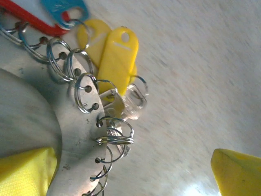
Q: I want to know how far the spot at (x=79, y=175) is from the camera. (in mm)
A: About 101 mm.
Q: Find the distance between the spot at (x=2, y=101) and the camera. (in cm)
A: The camera is 7.9 cm from the spot at (x=2, y=101).
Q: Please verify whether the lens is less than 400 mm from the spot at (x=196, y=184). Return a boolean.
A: true
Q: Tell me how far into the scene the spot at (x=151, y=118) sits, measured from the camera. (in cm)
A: Estimated at 13.0 cm.
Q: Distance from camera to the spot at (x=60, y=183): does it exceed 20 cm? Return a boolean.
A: false
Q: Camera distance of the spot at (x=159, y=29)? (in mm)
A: Close to 124 mm.
